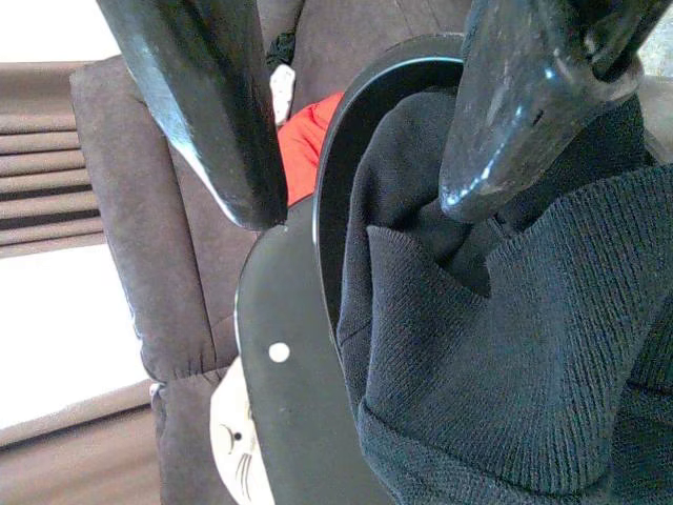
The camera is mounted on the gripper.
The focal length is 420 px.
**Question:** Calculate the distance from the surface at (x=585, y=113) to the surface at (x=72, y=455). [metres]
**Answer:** Around 1.329 m, point to point.

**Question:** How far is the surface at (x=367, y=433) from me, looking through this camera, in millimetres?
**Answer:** The camera is 122 mm from the surface at (x=367, y=433).

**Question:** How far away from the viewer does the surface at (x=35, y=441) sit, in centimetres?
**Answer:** 101.4 cm from the camera.

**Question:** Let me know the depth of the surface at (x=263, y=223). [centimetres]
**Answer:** 9.6 cm or so.

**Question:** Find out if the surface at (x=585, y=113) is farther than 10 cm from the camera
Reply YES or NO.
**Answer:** NO.

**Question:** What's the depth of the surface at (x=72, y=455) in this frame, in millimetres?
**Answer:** Around 1047 mm.

